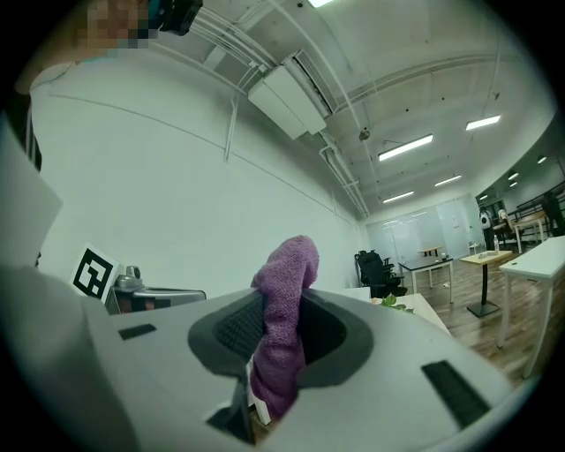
point-to-point distance the spot at pixel [306, 146]–the cloth @ [287, 301]:
289cm
further back: the spot at pixel [333, 105] or the cloth @ [287, 301]:
the spot at pixel [333, 105]
viewer distance to the spot at pixel [395, 218]:
450cm
